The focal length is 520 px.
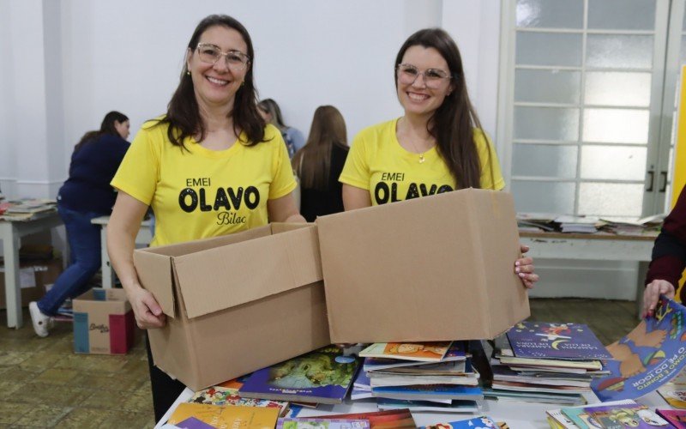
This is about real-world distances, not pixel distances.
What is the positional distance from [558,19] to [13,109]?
14.6 feet

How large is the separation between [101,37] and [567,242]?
408 centimetres

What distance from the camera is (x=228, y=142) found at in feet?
4.53

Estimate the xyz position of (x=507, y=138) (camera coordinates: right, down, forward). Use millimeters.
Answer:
(1265, -585, 4016)

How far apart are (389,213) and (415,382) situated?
318 millimetres

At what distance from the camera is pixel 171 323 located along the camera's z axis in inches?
40.3

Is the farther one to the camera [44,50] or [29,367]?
[44,50]

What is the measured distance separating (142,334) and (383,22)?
9.92 feet

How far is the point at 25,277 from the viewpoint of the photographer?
366 cm

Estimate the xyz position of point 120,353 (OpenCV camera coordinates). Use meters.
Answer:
(-1.27, 0.79, 2.99)

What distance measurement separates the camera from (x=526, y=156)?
405cm

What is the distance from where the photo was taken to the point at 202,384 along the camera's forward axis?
1.01 meters

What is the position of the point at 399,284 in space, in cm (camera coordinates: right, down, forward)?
(11, 14, 101)

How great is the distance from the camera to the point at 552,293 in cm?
416

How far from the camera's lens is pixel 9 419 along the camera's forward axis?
7.43ft

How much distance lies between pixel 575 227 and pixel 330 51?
7.88 feet

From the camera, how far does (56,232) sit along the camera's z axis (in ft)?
14.7

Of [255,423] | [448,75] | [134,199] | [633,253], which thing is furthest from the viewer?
[633,253]

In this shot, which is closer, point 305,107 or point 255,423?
point 255,423

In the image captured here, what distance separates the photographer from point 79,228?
3336 millimetres

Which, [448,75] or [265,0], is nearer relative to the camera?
[448,75]

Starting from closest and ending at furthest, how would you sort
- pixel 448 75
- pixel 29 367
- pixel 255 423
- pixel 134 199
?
pixel 255 423
pixel 134 199
pixel 448 75
pixel 29 367

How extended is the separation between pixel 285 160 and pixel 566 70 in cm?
321
